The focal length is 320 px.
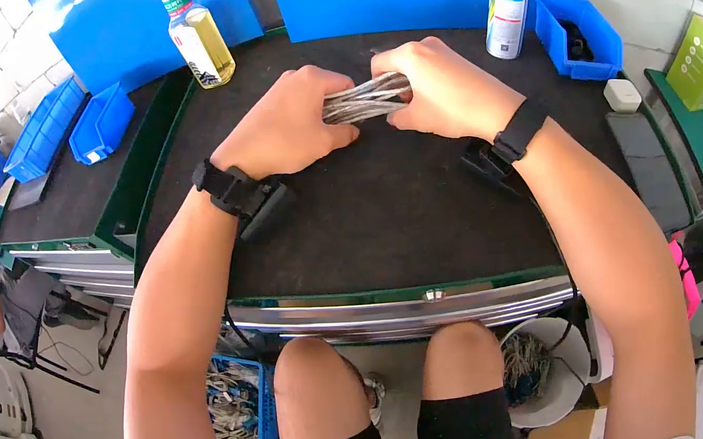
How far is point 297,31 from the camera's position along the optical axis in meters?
0.454

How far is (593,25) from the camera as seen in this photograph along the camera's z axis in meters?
0.298

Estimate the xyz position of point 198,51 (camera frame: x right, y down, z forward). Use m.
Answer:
(-0.235, -0.249, 0.398)

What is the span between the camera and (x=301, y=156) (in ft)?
0.880

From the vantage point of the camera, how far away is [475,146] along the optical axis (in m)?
0.274

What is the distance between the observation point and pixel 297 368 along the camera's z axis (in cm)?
48.5

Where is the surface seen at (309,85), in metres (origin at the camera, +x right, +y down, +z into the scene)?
(-0.036, -0.114, 0.256)

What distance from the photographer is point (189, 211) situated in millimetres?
241

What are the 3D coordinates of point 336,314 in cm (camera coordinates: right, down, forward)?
(-2.2, 14.1, 46.2)

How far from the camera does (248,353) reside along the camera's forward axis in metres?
0.941

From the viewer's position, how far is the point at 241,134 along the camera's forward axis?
9.82 inches

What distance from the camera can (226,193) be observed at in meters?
0.238
